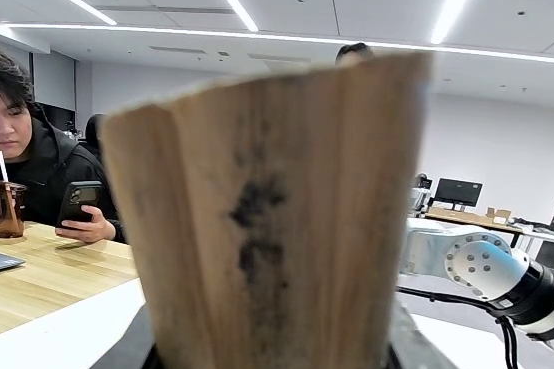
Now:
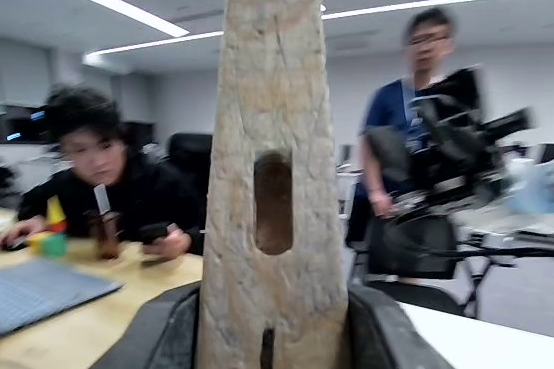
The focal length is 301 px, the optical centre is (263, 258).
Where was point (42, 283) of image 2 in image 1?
out of view
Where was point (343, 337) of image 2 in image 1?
on the gripper
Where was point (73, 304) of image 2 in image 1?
out of view
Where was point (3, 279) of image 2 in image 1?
out of view
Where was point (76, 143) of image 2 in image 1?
out of view
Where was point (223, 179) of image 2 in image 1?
moved
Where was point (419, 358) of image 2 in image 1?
on the gripper
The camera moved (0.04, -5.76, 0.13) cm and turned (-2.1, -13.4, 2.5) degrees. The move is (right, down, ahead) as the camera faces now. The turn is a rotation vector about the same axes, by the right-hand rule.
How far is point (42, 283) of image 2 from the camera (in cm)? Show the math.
Match in image 1: out of view, so can't triangulate
Depth by eye ≈ 64.7 cm
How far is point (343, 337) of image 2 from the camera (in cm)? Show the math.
Match in image 1: it moves with the camera, so can't triangulate
Depth by eye ≈ 7.5 cm
